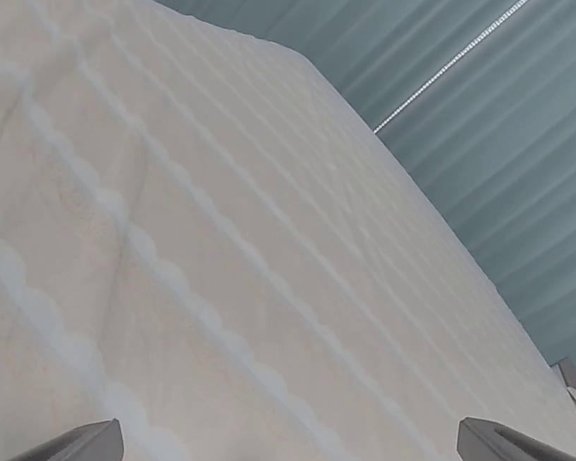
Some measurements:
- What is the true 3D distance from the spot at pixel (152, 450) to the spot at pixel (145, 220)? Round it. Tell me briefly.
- Somewhere around 13 centimetres.
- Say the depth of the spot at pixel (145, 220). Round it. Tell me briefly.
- Maybe 22 centimetres.
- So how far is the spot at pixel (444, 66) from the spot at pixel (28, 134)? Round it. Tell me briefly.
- Approximately 131 centimetres.
